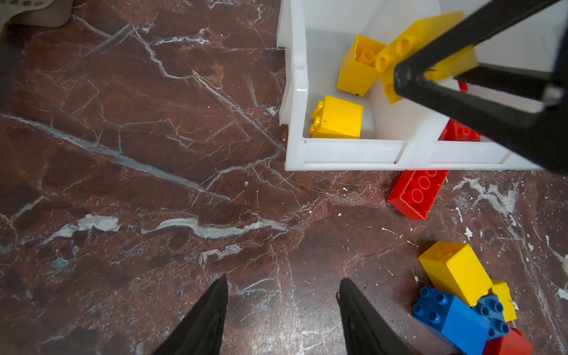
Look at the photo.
1. To reach the long red lego @ (415, 193) in this image, which way should the yellow lego @ (450, 263) go vertically?
Up
2. Please determine whether the blue brick @ (452, 321) exceeds 9.5 cm in straight-line distance from the gripper's fingertips. True or false?
True
3. Would the long red lego @ (415, 193) have to shift to the right or to the left to be centred horizontally in the shot?
Left
4. Hey, if I nudge the gripper 3.3 cm forward, are the fingertips going to end up past the yellow lego @ (450, 263)? True or false?
False
5. is the yellow lego @ (450, 263) sitting to the left of the fingers? True or false?
False
